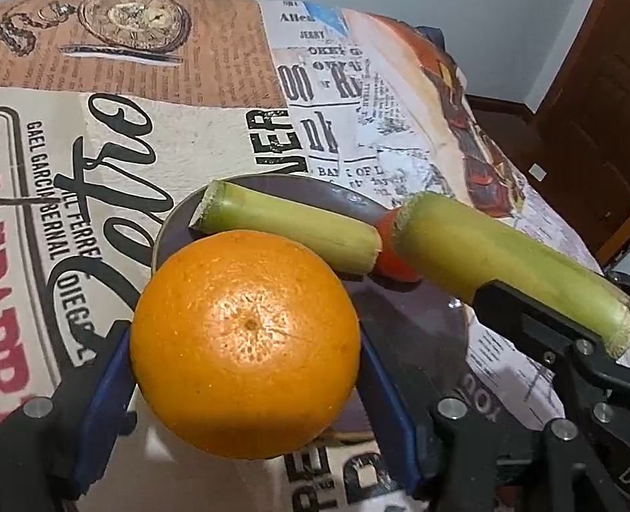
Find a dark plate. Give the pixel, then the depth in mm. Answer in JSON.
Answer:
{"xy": [418, 325], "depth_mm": 253}

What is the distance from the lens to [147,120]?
0.305 meters

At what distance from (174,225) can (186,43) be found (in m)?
0.265

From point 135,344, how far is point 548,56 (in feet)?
7.655

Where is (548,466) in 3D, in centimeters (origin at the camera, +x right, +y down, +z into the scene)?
(4.8, 4.2, 6.4)

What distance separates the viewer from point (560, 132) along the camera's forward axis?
5.869 feet

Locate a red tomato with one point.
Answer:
[392,260]

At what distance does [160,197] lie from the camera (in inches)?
10.52

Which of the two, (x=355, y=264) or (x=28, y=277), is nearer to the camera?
(x=28, y=277)

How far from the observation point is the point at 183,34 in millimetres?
381

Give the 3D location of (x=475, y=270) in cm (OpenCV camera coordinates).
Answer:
(6.2, 0.6, 14.9)

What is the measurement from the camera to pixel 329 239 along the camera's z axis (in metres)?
0.240

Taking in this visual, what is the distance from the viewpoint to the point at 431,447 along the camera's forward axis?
0.075 meters

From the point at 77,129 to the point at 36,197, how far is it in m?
0.079

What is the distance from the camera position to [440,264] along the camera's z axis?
0.158m

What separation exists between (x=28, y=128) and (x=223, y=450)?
0.964 ft

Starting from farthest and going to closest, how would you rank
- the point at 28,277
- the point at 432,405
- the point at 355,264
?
the point at 355,264 > the point at 28,277 > the point at 432,405

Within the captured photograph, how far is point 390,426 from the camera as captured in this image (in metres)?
0.085

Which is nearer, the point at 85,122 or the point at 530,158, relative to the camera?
the point at 85,122
